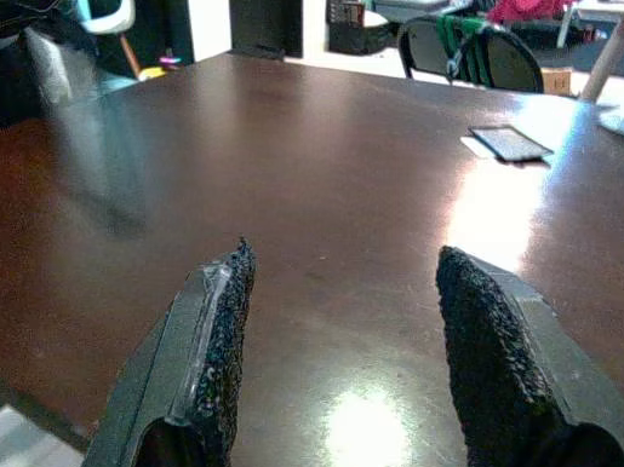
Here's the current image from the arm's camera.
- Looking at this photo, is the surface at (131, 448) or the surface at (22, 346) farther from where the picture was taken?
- the surface at (22, 346)
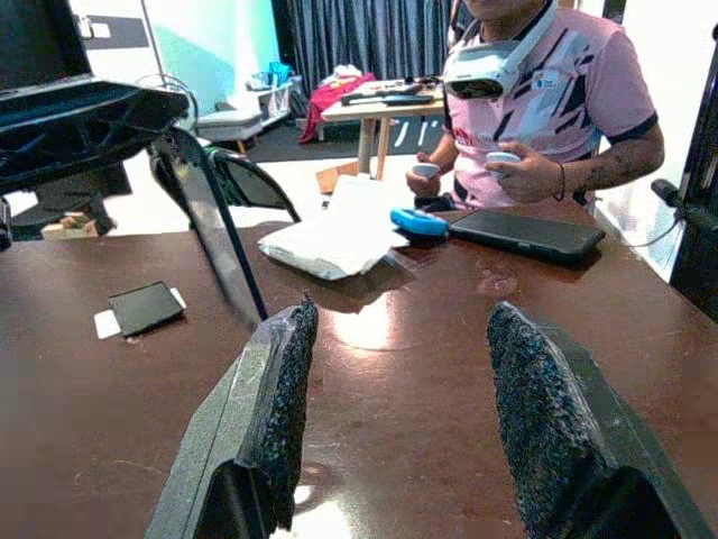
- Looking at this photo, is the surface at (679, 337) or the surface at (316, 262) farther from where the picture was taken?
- the surface at (316, 262)
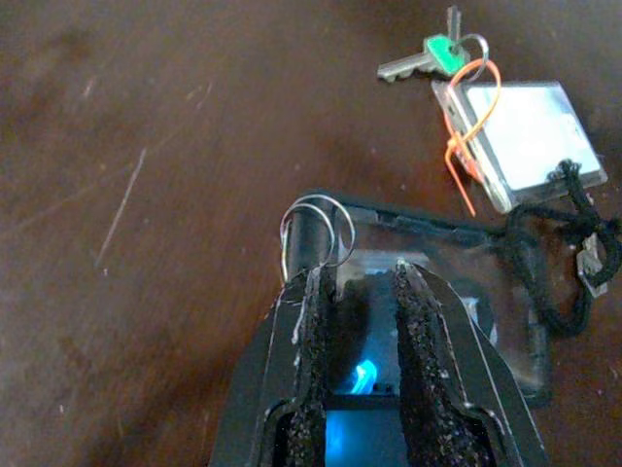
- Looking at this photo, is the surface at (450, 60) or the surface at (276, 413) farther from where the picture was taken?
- the surface at (450, 60)
